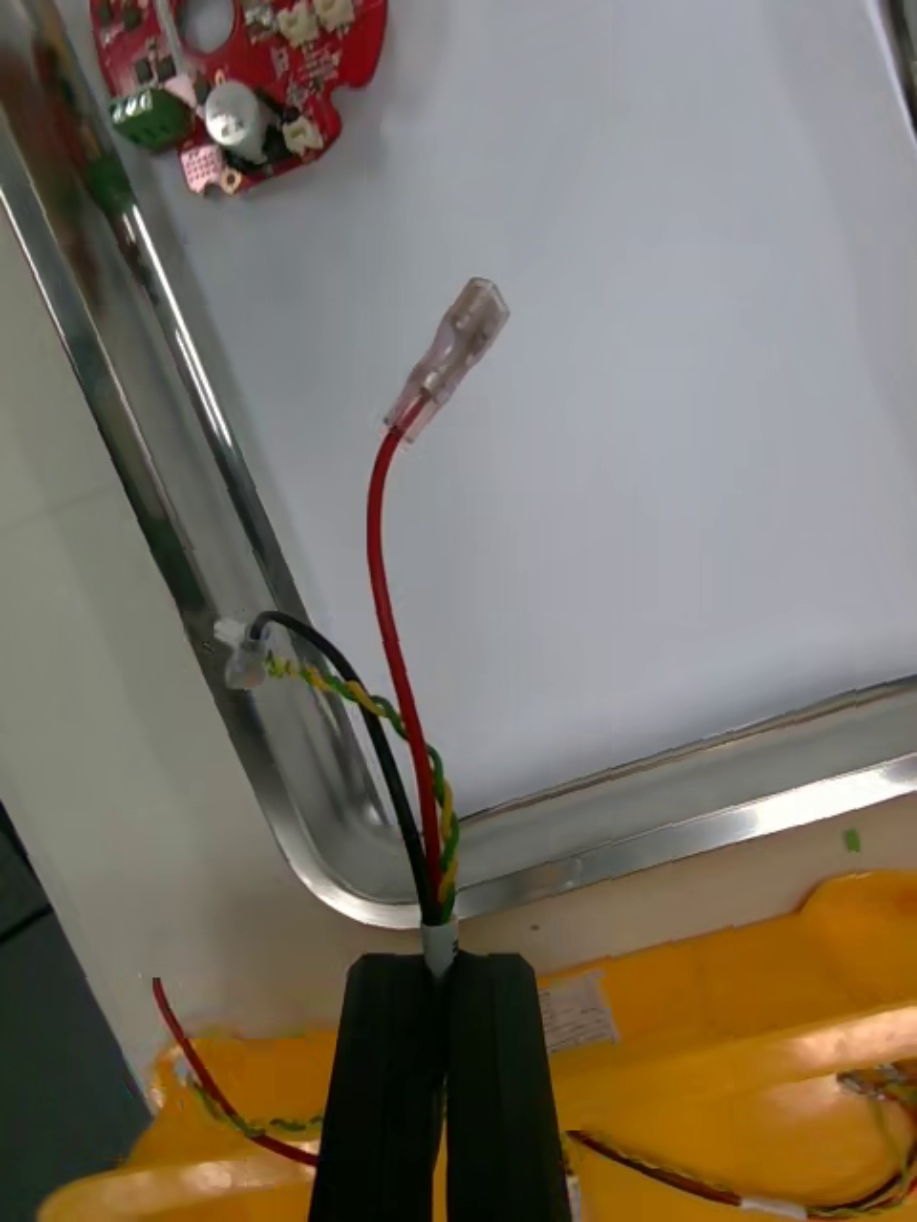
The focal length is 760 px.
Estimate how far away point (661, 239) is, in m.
0.21
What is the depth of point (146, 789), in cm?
26.9
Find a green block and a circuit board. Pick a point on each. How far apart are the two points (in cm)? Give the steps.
Green block: at (153, 121), depth: about 21.0 cm
Circuit board: at (285, 73), depth: about 20.5 cm
Difference across the image: about 4.0 cm
Depth difference = 21.0 - 20.5 = 0.5 cm
Straight-line distance = sqrt(difference across the image^2 + depth difference^2) = sqrt(4.0^2 + 0.5^2) = 4.0 cm
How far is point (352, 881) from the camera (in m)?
0.23
